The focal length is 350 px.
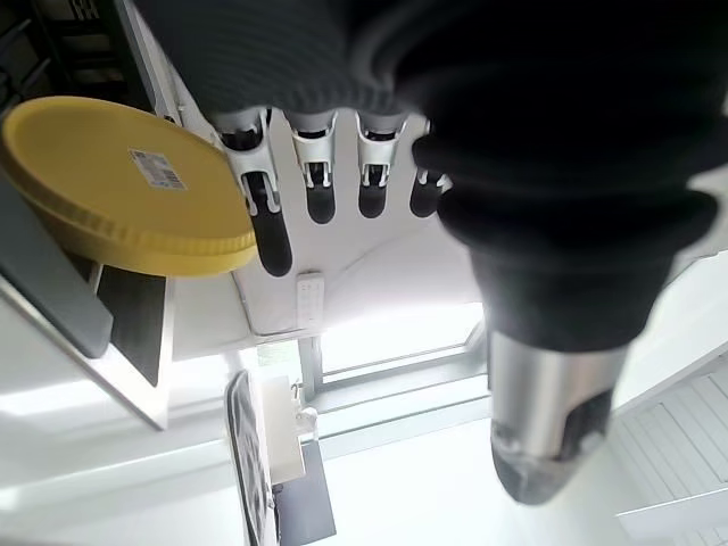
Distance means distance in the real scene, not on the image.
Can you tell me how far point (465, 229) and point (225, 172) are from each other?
331 mm

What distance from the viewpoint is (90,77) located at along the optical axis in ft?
1.154

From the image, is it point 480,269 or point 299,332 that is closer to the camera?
point 480,269

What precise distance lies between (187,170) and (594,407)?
33.4 centimetres

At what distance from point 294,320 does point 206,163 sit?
740mm

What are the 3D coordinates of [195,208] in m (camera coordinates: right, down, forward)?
(-0.134, -0.064, 0.274)

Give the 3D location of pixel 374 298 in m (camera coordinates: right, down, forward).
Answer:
(0.016, 0.020, 1.070)

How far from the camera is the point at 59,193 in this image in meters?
0.206

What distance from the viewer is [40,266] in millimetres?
150

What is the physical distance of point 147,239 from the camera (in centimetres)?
22.8

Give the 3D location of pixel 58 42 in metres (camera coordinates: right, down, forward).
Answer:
(-0.288, -0.232, 0.325)

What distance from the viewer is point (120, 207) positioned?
0.756 feet

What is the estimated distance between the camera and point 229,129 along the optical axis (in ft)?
0.308

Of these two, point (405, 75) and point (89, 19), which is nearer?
point (405, 75)

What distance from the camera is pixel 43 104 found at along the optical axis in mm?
256

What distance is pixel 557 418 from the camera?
0.066 meters

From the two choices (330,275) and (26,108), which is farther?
(330,275)

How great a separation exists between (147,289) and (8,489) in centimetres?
20.6

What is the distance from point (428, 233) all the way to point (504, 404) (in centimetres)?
86.5

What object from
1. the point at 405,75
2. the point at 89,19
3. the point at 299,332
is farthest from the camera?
the point at 299,332

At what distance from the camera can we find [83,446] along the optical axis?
17.7 centimetres

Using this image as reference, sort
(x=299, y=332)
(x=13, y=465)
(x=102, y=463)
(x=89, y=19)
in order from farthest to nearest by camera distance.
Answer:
(x=299, y=332) → (x=89, y=19) → (x=102, y=463) → (x=13, y=465)

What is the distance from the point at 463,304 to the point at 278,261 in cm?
114.2
